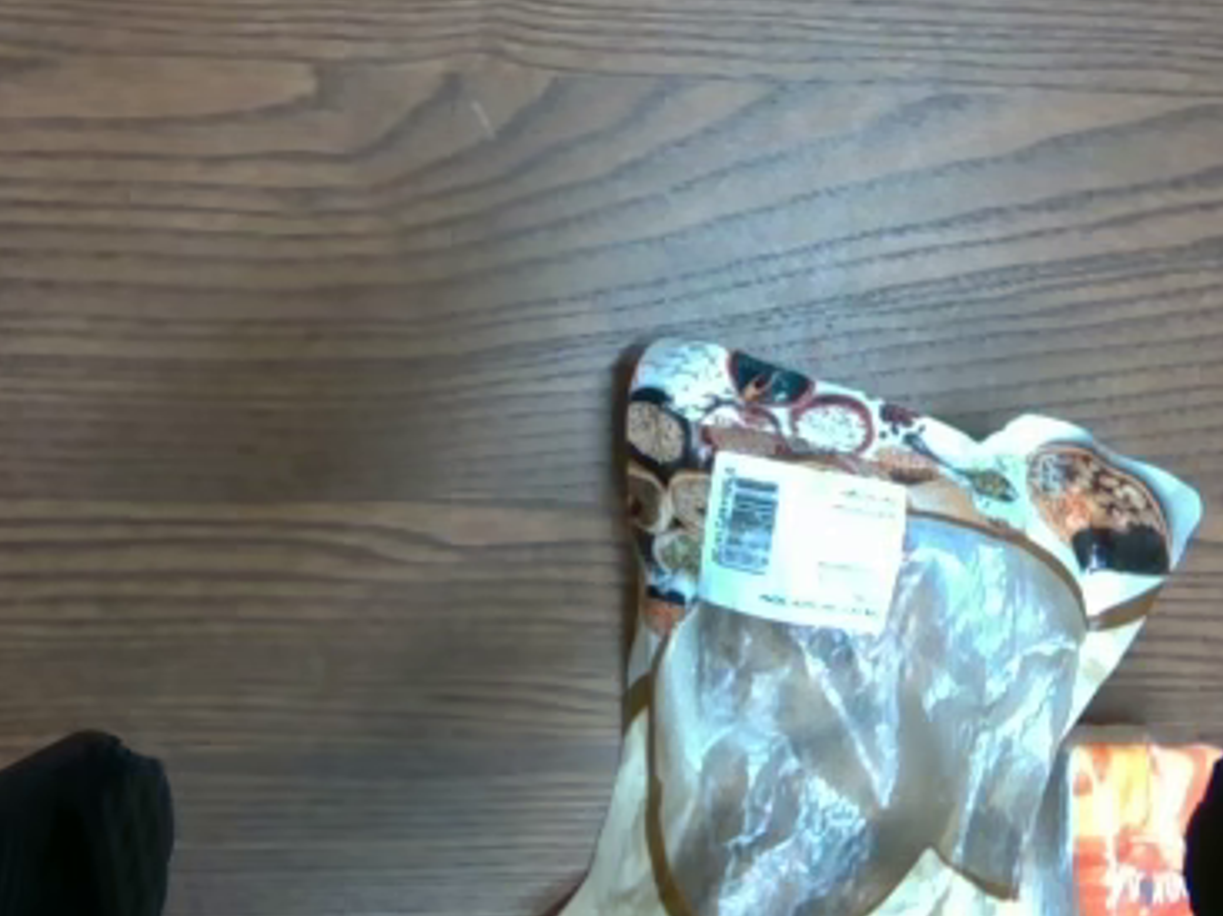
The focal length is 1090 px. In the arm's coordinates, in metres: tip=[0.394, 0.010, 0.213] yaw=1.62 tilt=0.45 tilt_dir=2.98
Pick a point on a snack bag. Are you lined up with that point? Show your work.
Snack bag: pixel (900, 569)
Going straight down, the gripper lands at: (588, 524)
Error right in the picture ≈ 0.076 m
Error up in the picture ≈ -0.007 m
Picture right, in the arm's axes = (cos(yaw), sin(yaw)) = (cos(1.62), sin(1.62)) = (-0.049, 0.999)
Picture up, in the arm's axes = (-sin(yaw), cos(yaw)) = (-0.999, -0.049)
Move = error right · picture right + error up · picture up = 0.076 · (-0.049, 0.999) + (-0.007) · (-0.999, -0.049) = (0.003, 0.076) m
Goal = tip + move = (0.394, 0.010) + (0.003, 0.076) = (0.397, 0.086) m
Length of the move = √(0.003² + 0.076²) = 0.076 m
Lined up (within 0.02 m)? 0.076 ≥ 0.02, so no
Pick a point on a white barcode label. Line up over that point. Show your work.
White barcode label: pixel (803, 533)
Going straight down, the gripper lands at: (588, 524)
Error right in the picture ≈ 0.052 m
Error up in the picture ≈ 0.002 m
Picture right, in the arm's axes = (cos(yaw), sin(yaw)) = (cos(1.62), sin(1.62)) = (-0.049, 0.999)
Picture up, in the arm's axes = (-sin(yaw), cos(yaw)) = (-0.999, -0.049)
Move = error right · picture right + error up · picture up = 0.052 · (-0.049, 0.999) + 0.002 · (-0.999, -0.049) = (-0.005, 0.052) m
Goal = tip + move = (0.394, 0.010) + (-0.005, 0.052) = (0.389, 0.062) m
Length of the move = √((-0.005)² + 0.052²) = 0.052 m
Lined up already (within 0.02 m)? 0.052 ≥ 0.02, so no
